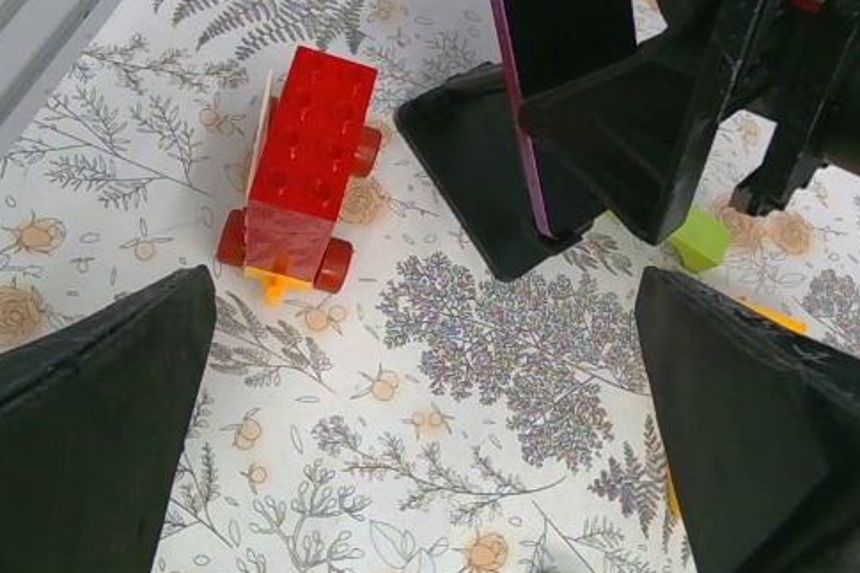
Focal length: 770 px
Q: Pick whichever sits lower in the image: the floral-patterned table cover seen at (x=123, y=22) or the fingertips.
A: The fingertips
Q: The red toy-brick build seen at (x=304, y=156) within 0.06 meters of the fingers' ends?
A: No
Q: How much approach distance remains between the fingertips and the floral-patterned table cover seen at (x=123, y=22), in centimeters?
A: 24.6
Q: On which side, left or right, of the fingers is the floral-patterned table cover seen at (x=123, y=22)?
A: left
